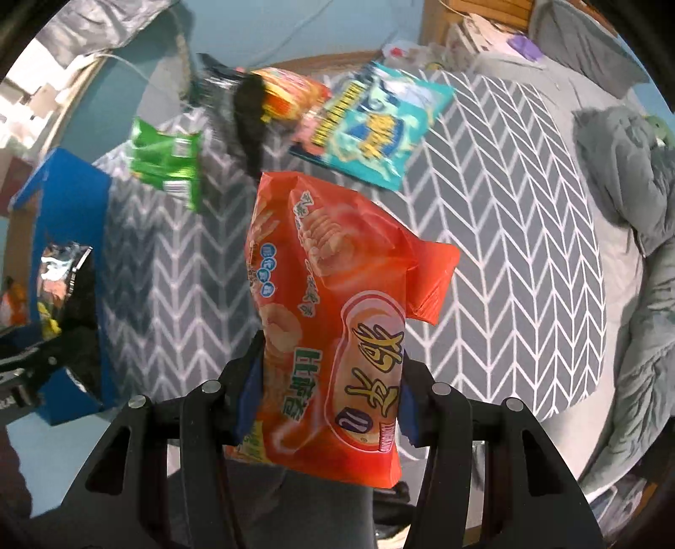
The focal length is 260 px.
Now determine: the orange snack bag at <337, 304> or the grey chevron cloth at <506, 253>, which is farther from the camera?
The grey chevron cloth
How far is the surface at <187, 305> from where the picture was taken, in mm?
226 millimeters
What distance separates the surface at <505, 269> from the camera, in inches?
7.7 inches
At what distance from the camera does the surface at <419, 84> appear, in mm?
211 millimeters
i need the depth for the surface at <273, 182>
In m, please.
0.101 meters
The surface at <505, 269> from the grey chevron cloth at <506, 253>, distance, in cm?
1.5 centimeters
